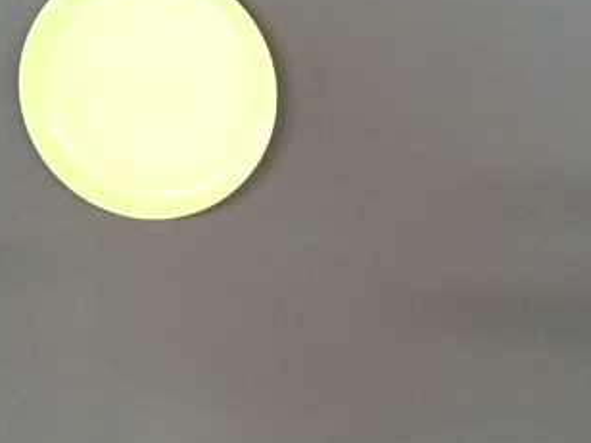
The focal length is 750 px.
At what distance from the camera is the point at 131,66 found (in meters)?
0.54

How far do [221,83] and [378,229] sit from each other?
0.16m

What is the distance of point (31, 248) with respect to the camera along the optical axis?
586 millimetres

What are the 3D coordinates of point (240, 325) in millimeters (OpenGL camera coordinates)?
(-44, -84, -602)

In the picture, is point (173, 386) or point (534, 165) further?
point (173, 386)

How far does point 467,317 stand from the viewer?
59.7 centimetres

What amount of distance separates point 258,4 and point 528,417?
40.0 centimetres

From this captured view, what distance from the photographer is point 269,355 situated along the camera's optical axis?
0.61 metres

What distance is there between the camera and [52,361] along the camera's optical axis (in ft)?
2.02

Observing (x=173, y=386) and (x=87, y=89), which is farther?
(x=173, y=386)

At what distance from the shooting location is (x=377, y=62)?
21.26 inches

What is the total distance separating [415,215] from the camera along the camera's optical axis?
573mm

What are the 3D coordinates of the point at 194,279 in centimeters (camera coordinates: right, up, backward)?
(-8.0, -4.6, -59.1)

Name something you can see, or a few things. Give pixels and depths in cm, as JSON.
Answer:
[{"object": "yellow plate", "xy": [150, 91], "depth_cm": 54.6}]

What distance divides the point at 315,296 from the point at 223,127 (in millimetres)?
153

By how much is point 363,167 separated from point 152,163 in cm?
15.9

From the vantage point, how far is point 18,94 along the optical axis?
0.55 metres

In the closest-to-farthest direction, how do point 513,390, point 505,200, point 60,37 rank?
point 60,37 < point 505,200 < point 513,390
